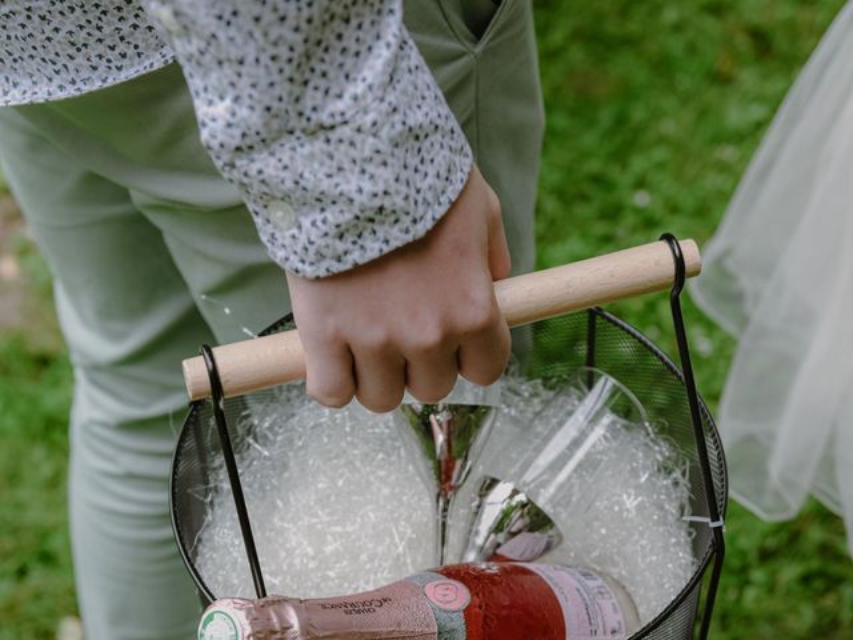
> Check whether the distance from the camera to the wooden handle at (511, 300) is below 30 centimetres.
No
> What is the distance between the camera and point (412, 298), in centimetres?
65.6 centimetres
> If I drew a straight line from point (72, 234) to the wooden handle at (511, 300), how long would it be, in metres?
0.347 metres
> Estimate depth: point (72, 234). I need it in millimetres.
944 millimetres
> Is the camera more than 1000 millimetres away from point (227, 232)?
No
